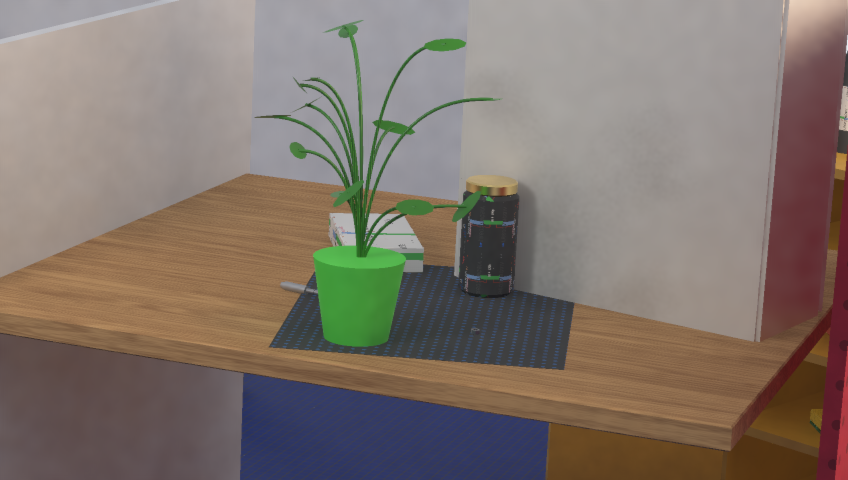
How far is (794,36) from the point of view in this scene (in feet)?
9.172

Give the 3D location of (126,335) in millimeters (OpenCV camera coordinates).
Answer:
(-357, 115, 2780)

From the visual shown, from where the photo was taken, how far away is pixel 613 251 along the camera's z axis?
2.960 metres

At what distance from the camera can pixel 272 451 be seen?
4.777m

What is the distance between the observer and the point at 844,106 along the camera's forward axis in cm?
391.9

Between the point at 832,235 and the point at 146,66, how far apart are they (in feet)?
4.444

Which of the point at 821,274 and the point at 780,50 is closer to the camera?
the point at 780,50

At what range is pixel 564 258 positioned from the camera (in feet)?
9.853

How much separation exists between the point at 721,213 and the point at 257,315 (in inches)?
23.13

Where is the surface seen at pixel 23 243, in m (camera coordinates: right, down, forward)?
(-0.524, 0.005, 3.033)

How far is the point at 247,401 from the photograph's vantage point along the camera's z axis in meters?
5.094

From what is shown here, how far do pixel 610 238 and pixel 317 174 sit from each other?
3.468 metres

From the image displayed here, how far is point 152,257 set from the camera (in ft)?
10.259

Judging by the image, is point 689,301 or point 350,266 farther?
point 689,301

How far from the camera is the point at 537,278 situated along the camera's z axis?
3.032 metres

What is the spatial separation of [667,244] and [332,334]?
0.453 meters
